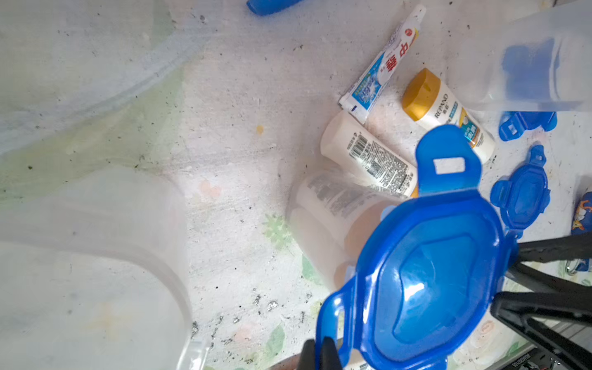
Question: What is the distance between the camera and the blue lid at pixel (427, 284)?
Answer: ~11.5cm

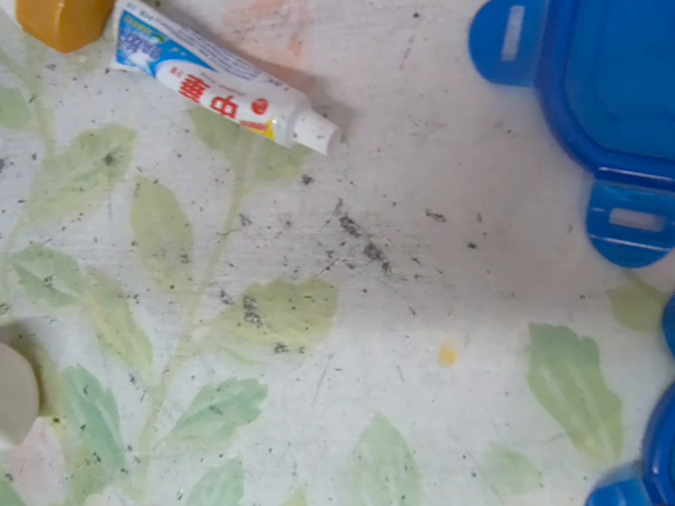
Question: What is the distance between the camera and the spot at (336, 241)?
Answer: ~18.6cm

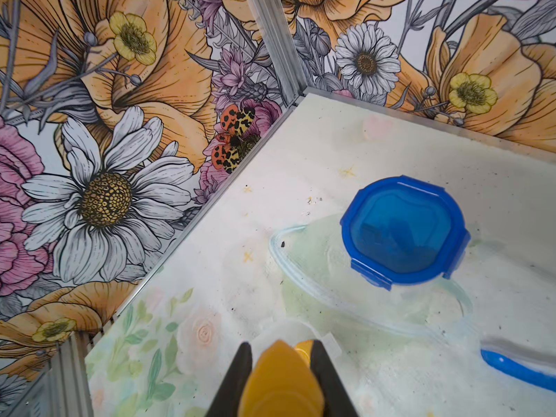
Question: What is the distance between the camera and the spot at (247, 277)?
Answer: ~38.0cm

